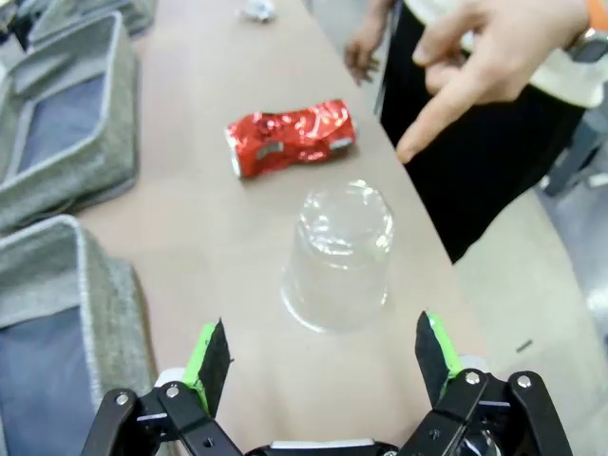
please estimate depth for the red can at (x=290, y=138)
In cm, please. Digits only.
=> 31.9
Give an estimate of the distance between the cup at (x=339, y=255) and the red can at (x=290, y=138). In cm, please. Digits only.
=> 16.9
Check whether the red can at (x=290, y=138) measures more than 2.2 cm from side to side. Answer yes or no.
=> yes
